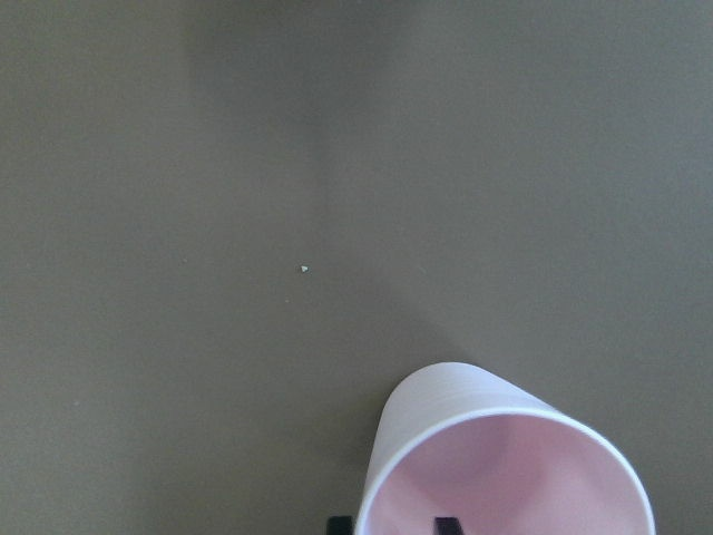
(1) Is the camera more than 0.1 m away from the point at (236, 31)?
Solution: Yes
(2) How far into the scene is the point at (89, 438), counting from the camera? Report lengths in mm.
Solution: ~215 mm
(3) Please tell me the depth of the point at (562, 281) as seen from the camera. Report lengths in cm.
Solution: ~20.8 cm
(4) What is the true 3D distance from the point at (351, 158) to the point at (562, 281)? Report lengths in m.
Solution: ~0.098 m
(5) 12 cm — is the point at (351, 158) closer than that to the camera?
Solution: No
